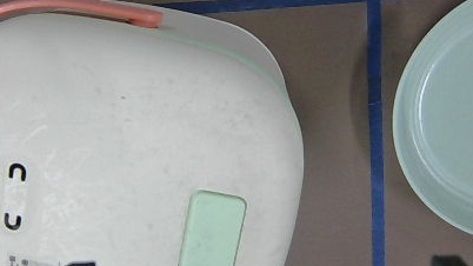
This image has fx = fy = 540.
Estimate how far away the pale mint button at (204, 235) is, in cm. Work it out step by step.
Real size ≈ 2.6 cm
Endpoints: (185, 232), (239, 242)
Apparent size = √((239 - 185)² + (242 - 232)²) = 55 px
Distance = focal length · real size / apparent size = 540 · 2.6 / 55 = 25.5 cm
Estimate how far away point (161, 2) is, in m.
0.416
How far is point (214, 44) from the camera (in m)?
0.274
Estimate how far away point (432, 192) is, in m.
0.411
